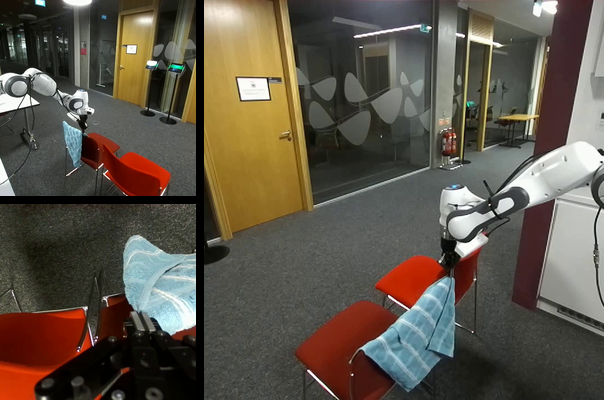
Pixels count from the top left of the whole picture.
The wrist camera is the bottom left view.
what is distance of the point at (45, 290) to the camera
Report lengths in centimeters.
Somewhere near 104.7 cm.
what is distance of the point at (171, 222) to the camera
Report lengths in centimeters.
Somewhere near 89.5 cm.
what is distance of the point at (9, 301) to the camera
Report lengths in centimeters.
Somewhere near 107.8 cm.
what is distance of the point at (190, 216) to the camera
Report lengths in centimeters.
Somewhere near 88.4 cm.
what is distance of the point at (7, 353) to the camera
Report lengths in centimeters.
Somewhere near 32.7 cm.
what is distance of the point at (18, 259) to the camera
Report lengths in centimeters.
Somewhere near 99.2 cm.
